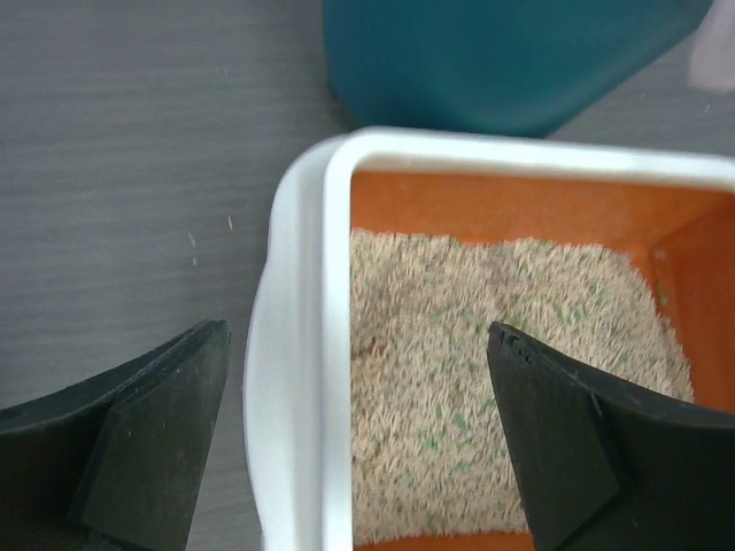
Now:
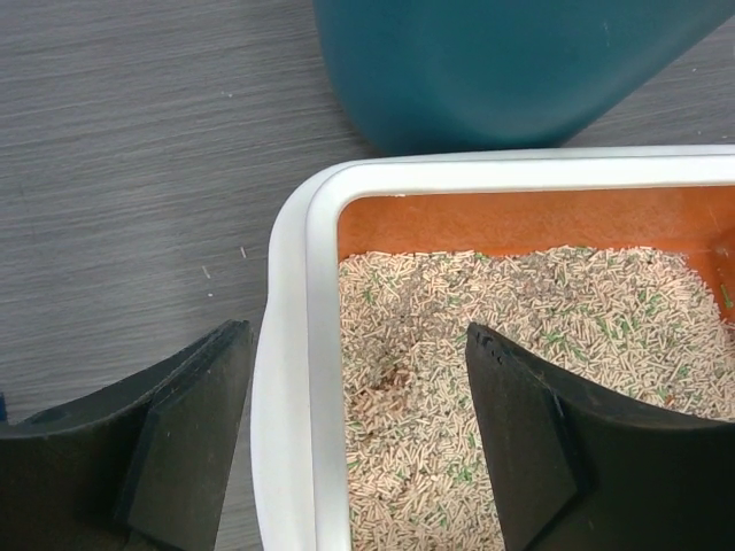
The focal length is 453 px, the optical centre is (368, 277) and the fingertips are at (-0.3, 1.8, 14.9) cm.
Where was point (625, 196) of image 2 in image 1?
[587, 192]
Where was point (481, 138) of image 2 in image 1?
[471, 126]
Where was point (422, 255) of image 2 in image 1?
[401, 236]
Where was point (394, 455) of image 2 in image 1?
[369, 418]
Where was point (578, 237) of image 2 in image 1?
[540, 232]
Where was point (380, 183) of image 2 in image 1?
[391, 149]
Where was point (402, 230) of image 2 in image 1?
[387, 210]
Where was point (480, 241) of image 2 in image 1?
[455, 228]
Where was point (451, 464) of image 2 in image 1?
[420, 430]
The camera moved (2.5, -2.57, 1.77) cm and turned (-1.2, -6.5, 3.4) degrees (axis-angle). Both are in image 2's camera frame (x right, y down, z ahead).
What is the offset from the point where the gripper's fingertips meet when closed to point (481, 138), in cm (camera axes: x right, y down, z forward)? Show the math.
Match in image 1: (471, 126)
Lens distortion: small
With the camera's turn undone = (471, 126) rotated by (1.2, 6.5, -3.4) degrees = (518, 103)
Shift in x = 518 - 481 = 37 px
Pixels from centre = 518 - 368 = 150 px
Depth = (focal length × move right - pixels from centre × move ahead) / shift = (453 × 2.5 - 150 × 1.77) / 37 = (1132.5 - 265.5) / 37 = 867 / 37 = 23.4 cm
Right of the camera = (x - centre x) × depth / focal length = (481 - 368) × 23.4 / 453 = 5.8 cm
Down from the camera = (y - centre y) × depth / focal length = (138 - 277) × 23.4 / 453 = -7.2 cm
From the fingertips = (right, down, depth) - fingertips = (5.8, -7.2, 23.4) - (-0.3, 1.8, 14.9) = (6.1, -9.0, 8.5) cm
Between the fingers? no
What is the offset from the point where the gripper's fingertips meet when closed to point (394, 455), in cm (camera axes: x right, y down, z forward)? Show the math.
Match in image 1: (369, 418)
Lens distortion: small
With the camera's turn undone = (369, 418) rotated by (1.2, 6.5, -3.4) degrees = (429, 407)
Shift in y = 407 - 455 = -48 px
Pixels from centre = 407 - 277 = 130 px
Depth = (focal length × move down - pixels from centre × move ahead) / shift = (453 × (-2.57) - 130 × 1.77) / (-48) = (-1164.21 - 230.1) / (-48) = -1394.31 / (-48) = 29.0 cm
Right of the camera = (x - centre x) × depth / focal length = (394 - 368) × 29.0 / 453 = 1.7 cm
Down from the camera = (y - centre y) × depth / focal length = (455 - 277) × 29.0 / 453 = 11.4 cm
From the fingertips = (right, down, depth) - fingertips = (1.7, 11.4, 29.0) - (-0.3, 1.8, 14.9) = (2.0, 9.6, 14.1) cm
Between the fingers? no
